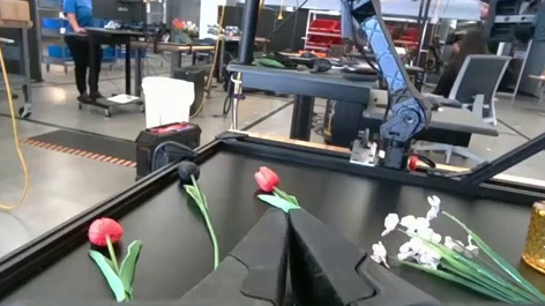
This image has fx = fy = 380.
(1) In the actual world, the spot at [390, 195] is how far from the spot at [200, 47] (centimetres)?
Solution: Approximately 492.0 cm.
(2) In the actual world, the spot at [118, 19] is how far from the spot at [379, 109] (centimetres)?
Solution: Approximately 399.0 cm.
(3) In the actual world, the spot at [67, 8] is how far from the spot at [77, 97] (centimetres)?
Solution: Approximately 102.4 cm.
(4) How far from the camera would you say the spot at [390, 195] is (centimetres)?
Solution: Approximately 65.7 cm.
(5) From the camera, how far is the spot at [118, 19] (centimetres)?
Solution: Approximately 420.6 cm.
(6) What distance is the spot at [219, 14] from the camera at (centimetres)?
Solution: Approximately 522.2 cm.
